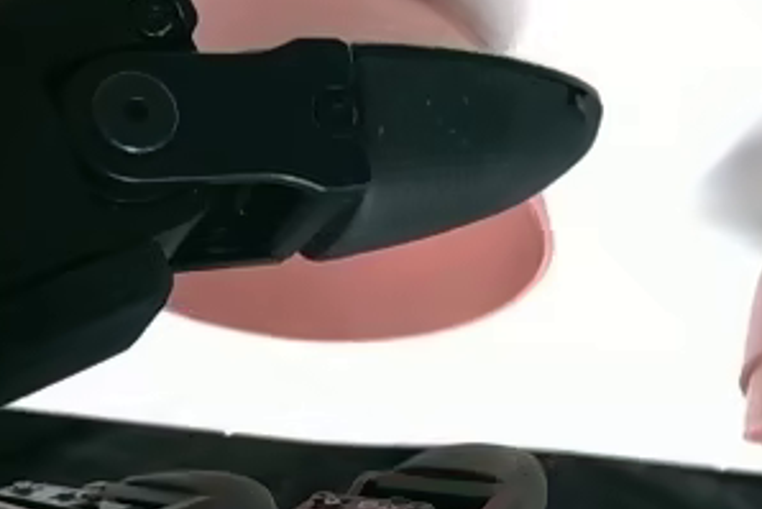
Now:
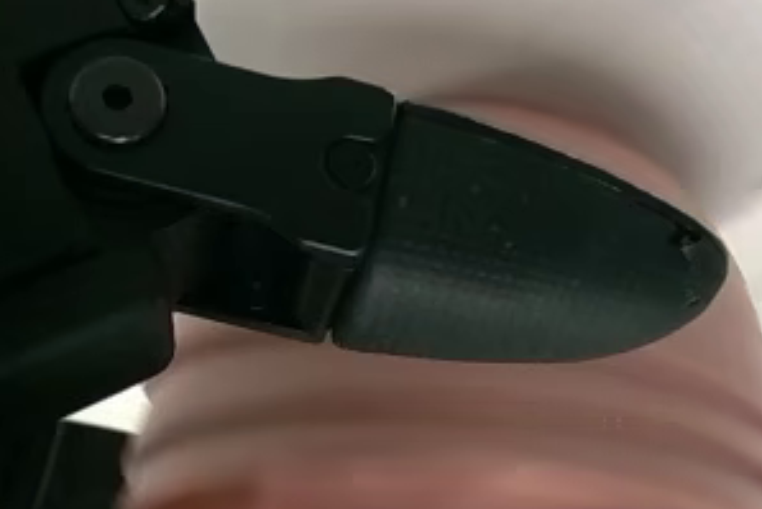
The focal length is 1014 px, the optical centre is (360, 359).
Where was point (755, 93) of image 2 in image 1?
out of view
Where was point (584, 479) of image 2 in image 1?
out of view
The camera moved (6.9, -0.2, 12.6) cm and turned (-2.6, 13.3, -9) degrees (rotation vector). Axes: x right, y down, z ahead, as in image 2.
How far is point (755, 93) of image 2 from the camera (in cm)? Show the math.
Same point in image 1: out of view, so can't triangulate
Depth by eye ≈ 18.8 cm
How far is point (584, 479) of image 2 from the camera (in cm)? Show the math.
Same point in image 1: out of view, so can't triangulate
Depth by eye ≈ 13.9 cm
